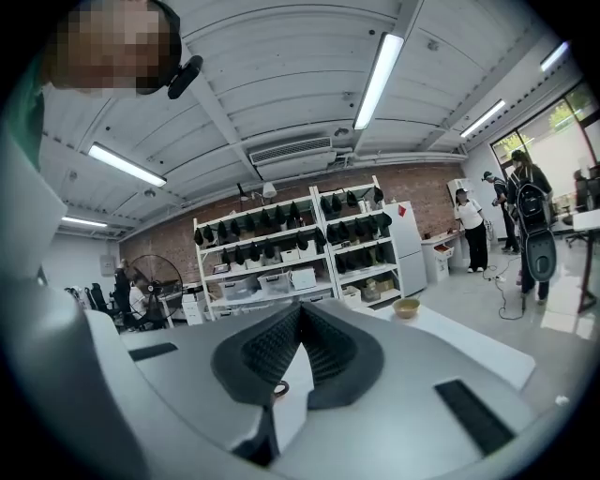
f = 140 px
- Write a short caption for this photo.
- A gripper's view of a busy workshop
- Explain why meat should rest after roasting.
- Resting lets the juices settle back through the meat, so less runs out when it is carved.
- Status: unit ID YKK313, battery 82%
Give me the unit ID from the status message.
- YKK313
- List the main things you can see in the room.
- Shelves, bins, a fan, a bowl, tables, people, ceiling lights
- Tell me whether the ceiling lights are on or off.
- The ceiling lights are on.
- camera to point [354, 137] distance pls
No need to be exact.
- 2.3 metres
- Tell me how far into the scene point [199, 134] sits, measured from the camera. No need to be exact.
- 1.6 metres
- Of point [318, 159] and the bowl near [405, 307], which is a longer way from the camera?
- point [318, 159]
